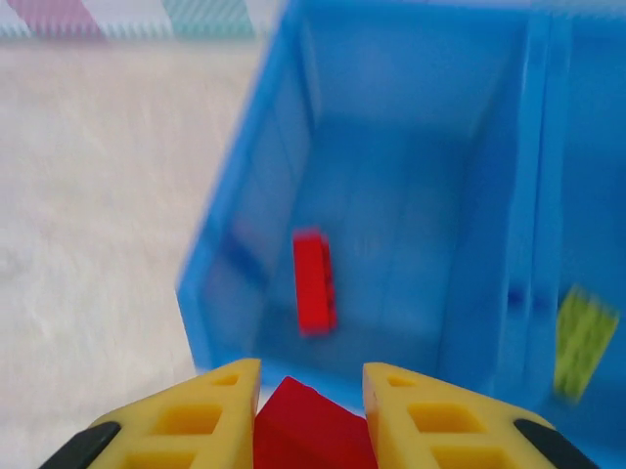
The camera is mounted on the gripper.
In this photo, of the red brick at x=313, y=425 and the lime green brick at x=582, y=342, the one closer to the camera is the red brick.
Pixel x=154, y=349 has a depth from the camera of 11.0 inches.
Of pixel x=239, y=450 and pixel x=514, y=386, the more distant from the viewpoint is pixel x=514, y=386.
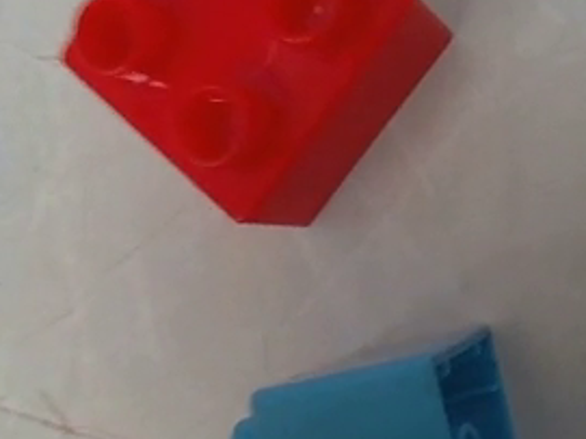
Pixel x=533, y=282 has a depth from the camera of 4.0 inches.
